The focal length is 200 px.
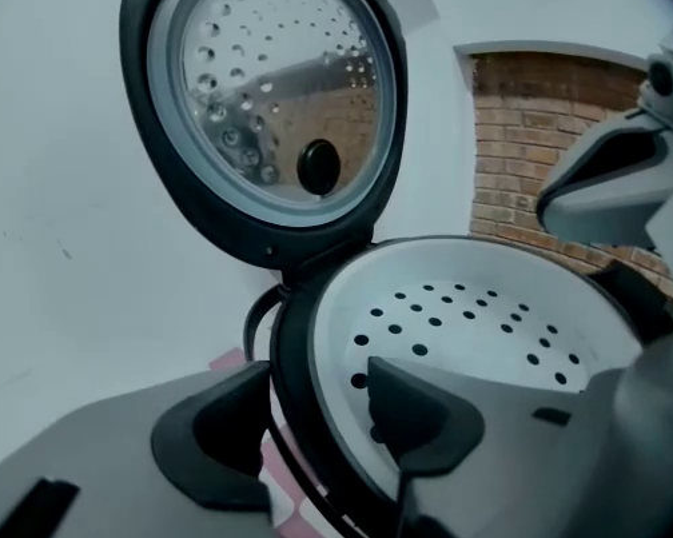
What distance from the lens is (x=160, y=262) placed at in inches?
8.20

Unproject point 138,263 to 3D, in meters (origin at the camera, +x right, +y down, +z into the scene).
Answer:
(-0.249, -0.006, 0.187)

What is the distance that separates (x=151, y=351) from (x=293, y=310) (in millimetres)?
281

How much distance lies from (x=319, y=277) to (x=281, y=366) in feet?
0.272

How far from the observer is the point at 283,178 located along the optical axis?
13.5cm

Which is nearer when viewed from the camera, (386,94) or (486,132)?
(386,94)

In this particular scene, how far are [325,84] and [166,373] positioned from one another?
0.426 m

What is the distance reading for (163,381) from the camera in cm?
23.5

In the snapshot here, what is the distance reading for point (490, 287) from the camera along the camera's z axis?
6.31 inches

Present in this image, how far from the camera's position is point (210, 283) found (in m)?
0.267

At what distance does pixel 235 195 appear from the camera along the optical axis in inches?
4.17

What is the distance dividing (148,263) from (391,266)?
0.937 feet

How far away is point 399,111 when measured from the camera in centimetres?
19.1

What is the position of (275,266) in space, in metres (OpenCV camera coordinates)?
(-0.043, -0.002, 0.137)

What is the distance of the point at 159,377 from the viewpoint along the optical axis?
0.230 meters

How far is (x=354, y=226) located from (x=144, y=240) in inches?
10.05

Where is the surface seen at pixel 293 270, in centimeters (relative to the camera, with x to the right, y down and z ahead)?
(-3.3, 0.1, 15.0)

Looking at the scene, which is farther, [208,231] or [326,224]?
[326,224]

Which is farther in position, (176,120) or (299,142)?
(299,142)

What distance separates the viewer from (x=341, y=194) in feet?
0.602

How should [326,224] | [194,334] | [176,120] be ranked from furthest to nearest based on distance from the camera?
1. [194,334]
2. [326,224]
3. [176,120]

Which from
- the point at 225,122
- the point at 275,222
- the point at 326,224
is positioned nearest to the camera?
the point at 225,122

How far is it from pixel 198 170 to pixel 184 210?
0.023m
